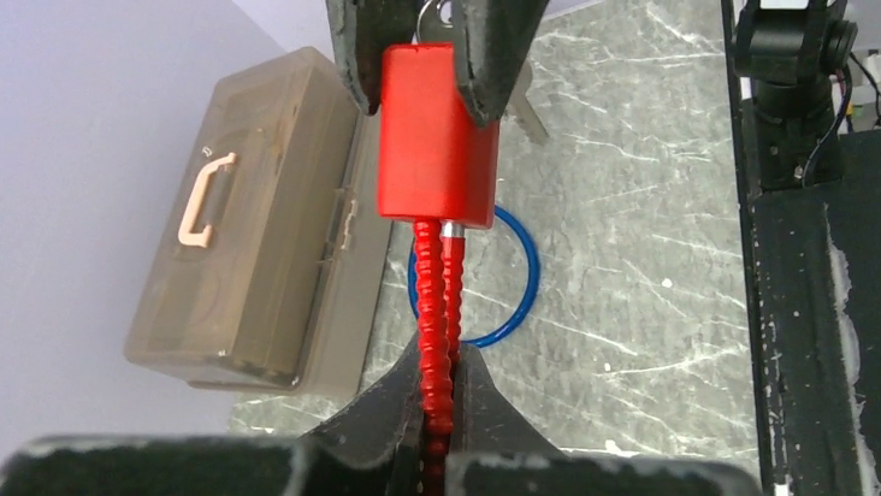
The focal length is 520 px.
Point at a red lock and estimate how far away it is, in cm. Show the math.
Position in the image: (438, 151)
Endpoints: (435, 219), (443, 43)
Span in pixels = √((443 - 435)² + (219 - 43)²) = 176 px
Real span ≈ 3.0 cm
Distance = focal length × real span / span in pixels = 520 × 3.0 / 176 = 8.9 cm
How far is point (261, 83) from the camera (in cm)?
66.4
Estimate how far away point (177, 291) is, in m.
0.589
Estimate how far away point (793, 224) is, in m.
0.497
